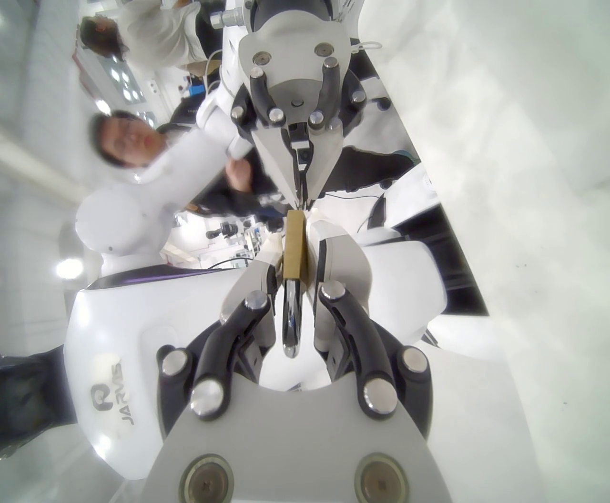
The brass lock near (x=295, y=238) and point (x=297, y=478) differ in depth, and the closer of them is point (x=297, y=478).
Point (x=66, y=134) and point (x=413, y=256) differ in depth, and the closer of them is point (x=413, y=256).
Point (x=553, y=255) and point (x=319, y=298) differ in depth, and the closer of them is point (x=319, y=298).
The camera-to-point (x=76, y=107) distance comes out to 3.388m.
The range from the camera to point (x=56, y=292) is 3.557m.
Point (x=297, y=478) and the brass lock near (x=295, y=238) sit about 0.083m from each other.
